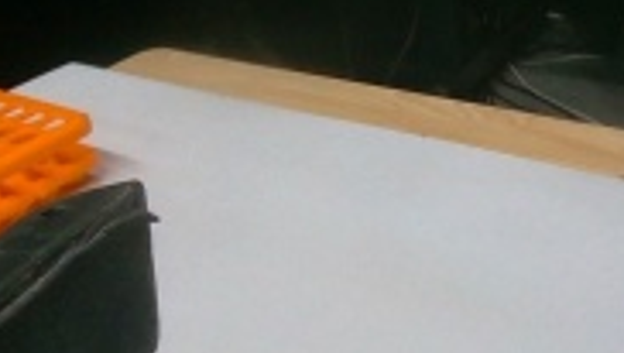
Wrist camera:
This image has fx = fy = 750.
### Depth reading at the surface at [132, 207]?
9.1 cm

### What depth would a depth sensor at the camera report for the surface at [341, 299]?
39.7 cm

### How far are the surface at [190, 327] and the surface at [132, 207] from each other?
32.0 cm

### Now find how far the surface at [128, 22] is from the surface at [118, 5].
4.5 cm

